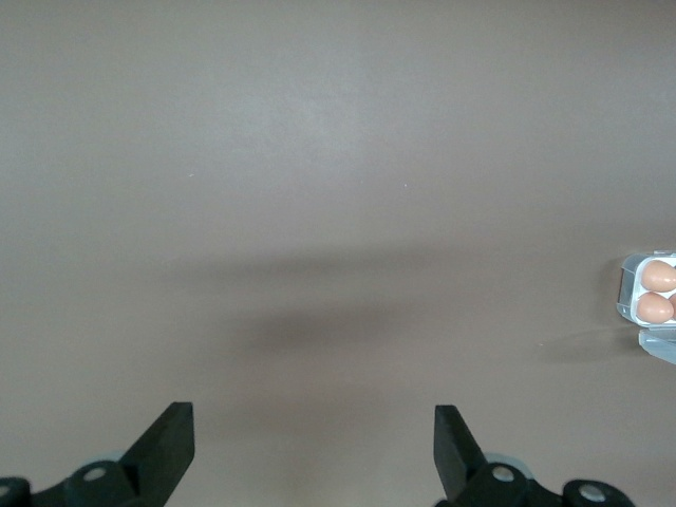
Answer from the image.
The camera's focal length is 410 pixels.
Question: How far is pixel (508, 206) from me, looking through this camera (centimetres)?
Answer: ~55.4 cm

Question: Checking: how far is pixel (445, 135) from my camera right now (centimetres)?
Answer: ~53.2 cm

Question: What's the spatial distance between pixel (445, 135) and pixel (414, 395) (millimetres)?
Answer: ~367 mm

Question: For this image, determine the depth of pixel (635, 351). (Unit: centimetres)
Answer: ~60.8 cm

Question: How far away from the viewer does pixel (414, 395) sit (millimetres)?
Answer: ~597 mm

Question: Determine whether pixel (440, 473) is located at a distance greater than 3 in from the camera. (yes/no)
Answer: yes

